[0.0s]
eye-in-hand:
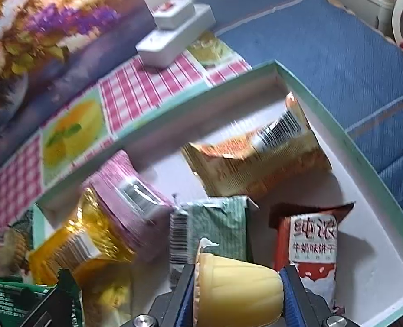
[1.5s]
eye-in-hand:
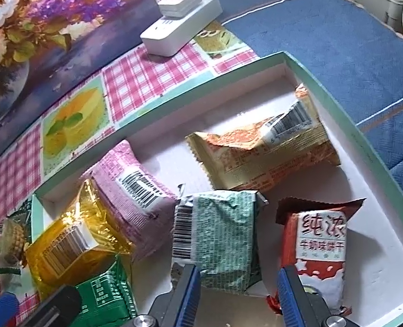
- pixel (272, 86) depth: 0.241 meters
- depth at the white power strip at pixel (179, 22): 0.301 meters
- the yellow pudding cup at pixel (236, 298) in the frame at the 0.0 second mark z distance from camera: 0.092 meters
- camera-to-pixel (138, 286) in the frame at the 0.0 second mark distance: 0.199 meters
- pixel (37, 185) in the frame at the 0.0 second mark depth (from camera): 0.313 meters
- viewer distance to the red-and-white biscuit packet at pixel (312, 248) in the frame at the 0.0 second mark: 0.150 meters
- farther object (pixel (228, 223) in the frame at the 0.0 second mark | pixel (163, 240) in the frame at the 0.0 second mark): Pixel (163, 240) in the frame at the 0.0 second mark
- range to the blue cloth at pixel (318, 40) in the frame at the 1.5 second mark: 0.260 meters
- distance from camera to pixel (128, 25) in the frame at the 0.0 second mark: 0.341 meters
